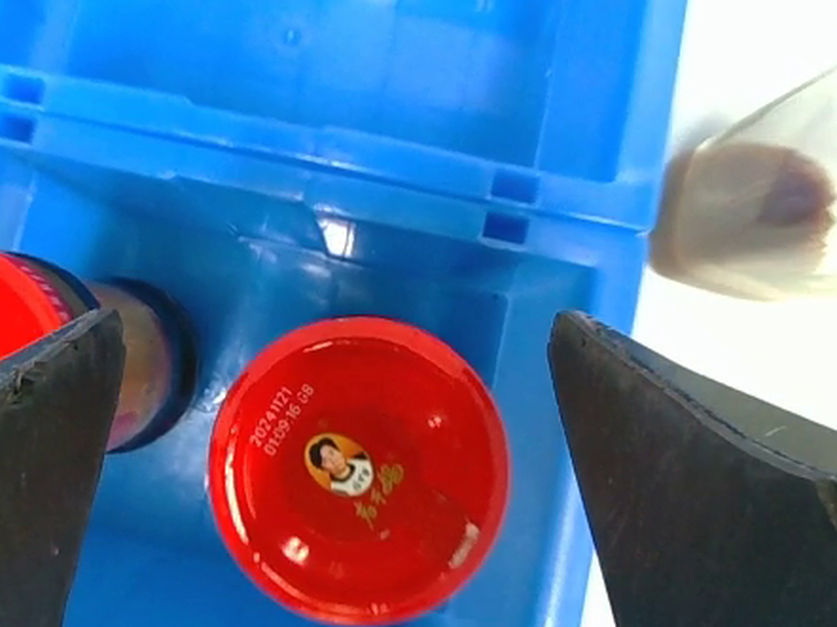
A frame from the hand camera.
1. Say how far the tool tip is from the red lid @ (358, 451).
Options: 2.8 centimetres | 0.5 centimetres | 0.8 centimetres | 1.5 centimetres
2.8 centimetres
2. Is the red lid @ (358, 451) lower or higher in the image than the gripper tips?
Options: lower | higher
lower
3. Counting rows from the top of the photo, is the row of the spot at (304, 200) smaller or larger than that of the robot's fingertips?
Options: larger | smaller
smaller
